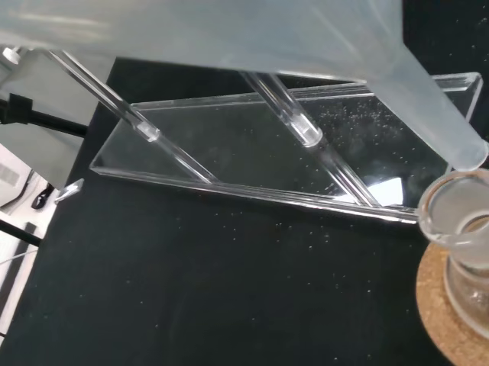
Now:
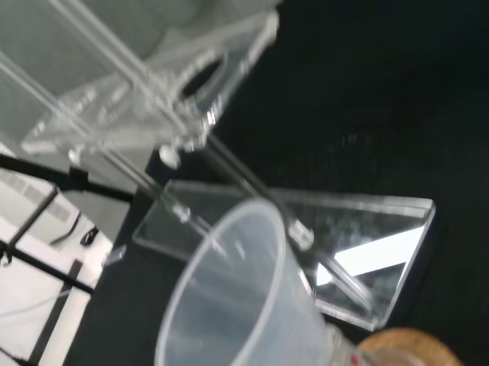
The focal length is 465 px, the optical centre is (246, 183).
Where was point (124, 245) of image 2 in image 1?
[81, 179]
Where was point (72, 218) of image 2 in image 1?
[22, 181]
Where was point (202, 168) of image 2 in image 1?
[169, 83]
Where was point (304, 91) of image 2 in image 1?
out of view
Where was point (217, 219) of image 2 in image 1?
[193, 134]
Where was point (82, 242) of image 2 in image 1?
[33, 206]
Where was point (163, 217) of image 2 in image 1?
[125, 141]
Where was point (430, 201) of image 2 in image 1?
[474, 73]
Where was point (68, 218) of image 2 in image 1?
[17, 181]
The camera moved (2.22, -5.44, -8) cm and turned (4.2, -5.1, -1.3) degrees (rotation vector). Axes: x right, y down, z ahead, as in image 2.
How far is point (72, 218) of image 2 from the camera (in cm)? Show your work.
Match in image 1: (22, 181)
Lens distortion: small
Corrected for the turn = (22, 181) rotated by (-4.2, 5.1, 1.3) degrees = (70, 210)
Parallax in y = 210 - 218 = -8 px, too small to triangulate
Depth by eye: about 293.8 cm
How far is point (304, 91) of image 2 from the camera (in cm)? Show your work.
Match in image 1: out of view, so can't triangulate
Depth by eye: about 57.1 cm
